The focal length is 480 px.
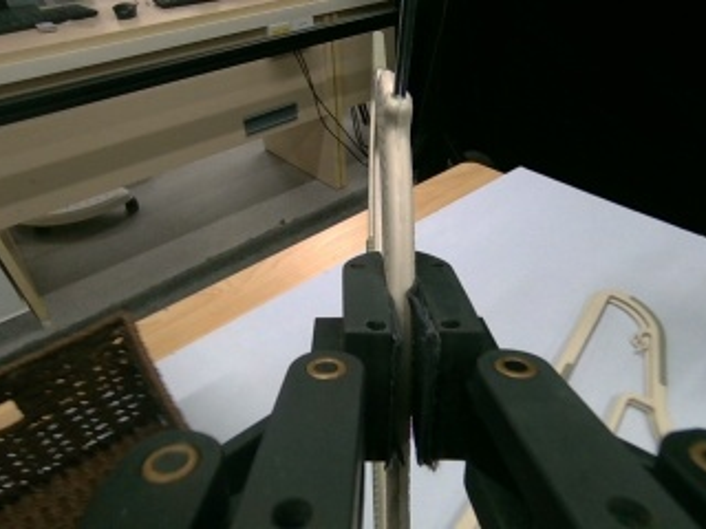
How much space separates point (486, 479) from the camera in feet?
0.235

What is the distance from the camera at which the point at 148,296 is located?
4.862ft

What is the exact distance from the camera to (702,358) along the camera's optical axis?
1.498 feet

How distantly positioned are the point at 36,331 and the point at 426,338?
1610 mm

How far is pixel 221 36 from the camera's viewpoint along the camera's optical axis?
4.447 ft

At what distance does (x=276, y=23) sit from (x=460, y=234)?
3.617 feet

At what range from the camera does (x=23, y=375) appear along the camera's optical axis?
33.5cm

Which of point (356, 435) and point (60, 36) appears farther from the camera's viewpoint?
point (60, 36)

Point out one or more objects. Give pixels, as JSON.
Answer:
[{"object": "cream hanger", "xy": [391, 188]}]

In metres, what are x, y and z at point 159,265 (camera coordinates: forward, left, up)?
(1.601, 0.651, -0.004)

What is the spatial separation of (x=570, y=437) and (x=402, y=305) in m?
0.041

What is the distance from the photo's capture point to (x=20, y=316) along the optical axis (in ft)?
4.428

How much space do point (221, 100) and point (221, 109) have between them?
27 mm

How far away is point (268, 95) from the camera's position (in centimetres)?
159.3

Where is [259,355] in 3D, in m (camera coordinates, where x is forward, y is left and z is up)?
(0.484, 0.095, -0.093)

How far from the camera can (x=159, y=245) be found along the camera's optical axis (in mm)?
1695

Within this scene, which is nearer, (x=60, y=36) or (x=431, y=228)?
(x=431, y=228)

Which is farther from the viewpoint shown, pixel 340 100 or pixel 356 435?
pixel 340 100
